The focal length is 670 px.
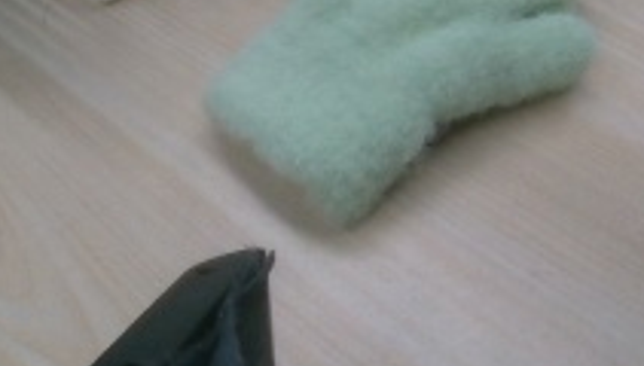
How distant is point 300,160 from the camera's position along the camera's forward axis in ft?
0.550

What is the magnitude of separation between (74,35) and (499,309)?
16.4 cm

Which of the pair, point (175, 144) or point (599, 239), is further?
point (175, 144)

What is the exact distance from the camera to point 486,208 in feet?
0.529

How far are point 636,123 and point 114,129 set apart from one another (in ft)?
0.477

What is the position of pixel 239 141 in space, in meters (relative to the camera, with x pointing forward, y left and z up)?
(0.187, 0.021, 0.011)

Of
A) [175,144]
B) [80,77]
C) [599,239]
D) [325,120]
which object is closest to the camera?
[599,239]

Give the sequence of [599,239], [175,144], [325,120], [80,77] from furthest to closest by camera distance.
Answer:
[80,77]
[175,144]
[325,120]
[599,239]

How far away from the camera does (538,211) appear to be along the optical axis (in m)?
0.158

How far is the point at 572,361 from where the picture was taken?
0.133 meters

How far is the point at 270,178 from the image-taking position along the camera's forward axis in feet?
0.593

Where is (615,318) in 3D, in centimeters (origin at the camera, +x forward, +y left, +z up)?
(13.7, -6.5, -3.0)

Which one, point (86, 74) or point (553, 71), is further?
point (86, 74)

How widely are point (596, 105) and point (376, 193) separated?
2.62 inches

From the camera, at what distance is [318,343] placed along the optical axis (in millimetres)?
149

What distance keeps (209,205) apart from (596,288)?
0.099 m

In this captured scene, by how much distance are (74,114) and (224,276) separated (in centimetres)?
13.5

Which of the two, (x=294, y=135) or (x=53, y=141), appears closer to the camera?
(x=294, y=135)

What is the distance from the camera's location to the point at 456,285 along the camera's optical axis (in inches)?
5.92

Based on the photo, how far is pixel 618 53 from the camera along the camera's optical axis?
18.5 cm

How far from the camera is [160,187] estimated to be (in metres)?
0.186

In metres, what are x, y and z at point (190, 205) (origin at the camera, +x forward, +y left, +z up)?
(0.180, 0.033, -0.006)

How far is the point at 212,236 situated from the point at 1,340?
0.175 feet
